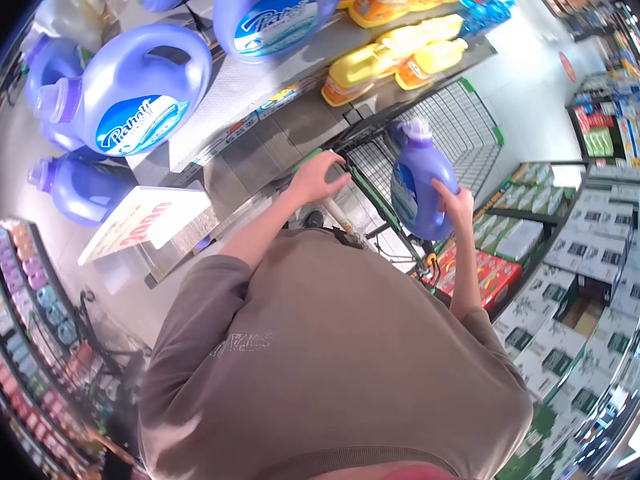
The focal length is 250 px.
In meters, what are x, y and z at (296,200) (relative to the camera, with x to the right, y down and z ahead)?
(-0.046, -0.076, 0.469)

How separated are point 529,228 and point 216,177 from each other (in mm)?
1507

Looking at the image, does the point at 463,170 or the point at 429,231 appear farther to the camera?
the point at 463,170

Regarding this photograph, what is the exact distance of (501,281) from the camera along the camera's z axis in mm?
937

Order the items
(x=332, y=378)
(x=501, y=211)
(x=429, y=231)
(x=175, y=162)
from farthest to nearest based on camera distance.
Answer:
(x=501, y=211) → (x=429, y=231) → (x=175, y=162) → (x=332, y=378)

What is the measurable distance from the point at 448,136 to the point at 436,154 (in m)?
0.732

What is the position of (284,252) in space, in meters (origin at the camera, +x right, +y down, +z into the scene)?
(-0.066, 0.022, 0.452)

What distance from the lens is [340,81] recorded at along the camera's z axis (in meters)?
0.439

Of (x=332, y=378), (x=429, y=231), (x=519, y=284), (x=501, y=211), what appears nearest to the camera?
(x=332, y=378)

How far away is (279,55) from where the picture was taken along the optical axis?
359 mm

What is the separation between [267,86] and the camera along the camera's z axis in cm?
39.1

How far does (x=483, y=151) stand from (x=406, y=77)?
60.6 centimetres

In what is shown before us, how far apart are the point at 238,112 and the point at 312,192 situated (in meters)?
0.215

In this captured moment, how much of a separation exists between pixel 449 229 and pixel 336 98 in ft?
1.392

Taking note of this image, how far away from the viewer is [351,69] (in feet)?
1.329

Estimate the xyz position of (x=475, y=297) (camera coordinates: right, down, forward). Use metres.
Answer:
(0.298, 0.112, 0.398)

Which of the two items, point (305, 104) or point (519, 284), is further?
point (519, 284)

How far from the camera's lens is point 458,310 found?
39.9 cm

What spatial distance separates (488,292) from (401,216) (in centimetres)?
72.0

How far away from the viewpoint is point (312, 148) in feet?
2.004

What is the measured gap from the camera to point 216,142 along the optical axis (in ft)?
1.662

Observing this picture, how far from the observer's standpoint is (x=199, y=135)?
15.29 inches

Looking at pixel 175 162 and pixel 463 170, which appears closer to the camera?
pixel 175 162
